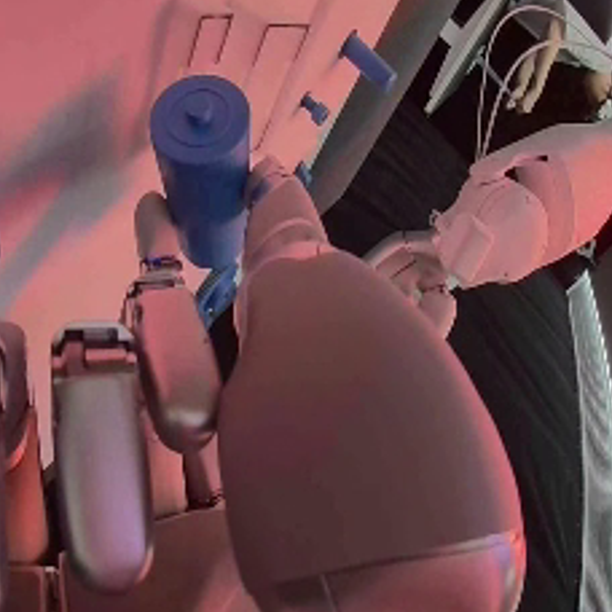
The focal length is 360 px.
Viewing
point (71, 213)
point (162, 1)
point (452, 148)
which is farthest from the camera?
point (452, 148)

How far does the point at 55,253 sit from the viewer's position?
12.9 cm

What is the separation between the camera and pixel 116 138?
0.402 feet

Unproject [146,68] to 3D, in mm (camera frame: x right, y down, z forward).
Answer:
(-57, -71, 113)

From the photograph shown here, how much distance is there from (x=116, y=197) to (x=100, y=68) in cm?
5.9

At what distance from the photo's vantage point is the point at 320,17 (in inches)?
7.66

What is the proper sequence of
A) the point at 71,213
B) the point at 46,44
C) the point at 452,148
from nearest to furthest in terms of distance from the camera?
the point at 46,44 < the point at 71,213 < the point at 452,148

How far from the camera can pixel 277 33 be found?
14.1 centimetres

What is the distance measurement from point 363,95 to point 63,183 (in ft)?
1.32

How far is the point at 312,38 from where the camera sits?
200 millimetres

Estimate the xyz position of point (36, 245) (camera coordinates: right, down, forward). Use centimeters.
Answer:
(-10.6, -1.9, 11.6)

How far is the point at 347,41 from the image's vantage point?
23.5 cm

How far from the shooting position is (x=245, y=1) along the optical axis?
134mm

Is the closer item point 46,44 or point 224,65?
point 46,44

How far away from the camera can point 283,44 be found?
15.0 centimetres

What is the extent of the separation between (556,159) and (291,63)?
0.33 meters

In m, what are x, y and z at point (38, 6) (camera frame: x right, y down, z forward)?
(-0.067, -0.064, 0.064)

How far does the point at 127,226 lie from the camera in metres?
0.17

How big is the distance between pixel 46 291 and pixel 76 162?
2.29 inches

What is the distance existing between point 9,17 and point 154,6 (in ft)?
0.17

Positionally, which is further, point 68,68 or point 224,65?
point 224,65

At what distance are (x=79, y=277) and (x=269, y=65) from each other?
0.13m

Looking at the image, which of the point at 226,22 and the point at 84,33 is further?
the point at 226,22
